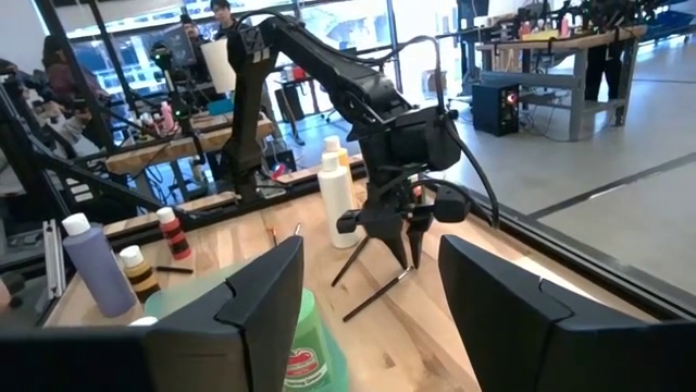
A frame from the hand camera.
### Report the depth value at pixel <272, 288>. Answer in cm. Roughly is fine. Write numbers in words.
seven centimetres

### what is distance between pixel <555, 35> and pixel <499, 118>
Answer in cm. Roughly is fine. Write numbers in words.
eighty-five centimetres

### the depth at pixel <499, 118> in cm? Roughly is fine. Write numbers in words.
three hundred fifty-three centimetres

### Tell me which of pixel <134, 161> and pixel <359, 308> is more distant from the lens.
pixel <134, 161>

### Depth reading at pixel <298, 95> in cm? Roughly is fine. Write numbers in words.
four hundred eighty centimetres

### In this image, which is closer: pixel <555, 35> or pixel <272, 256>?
pixel <272, 256>

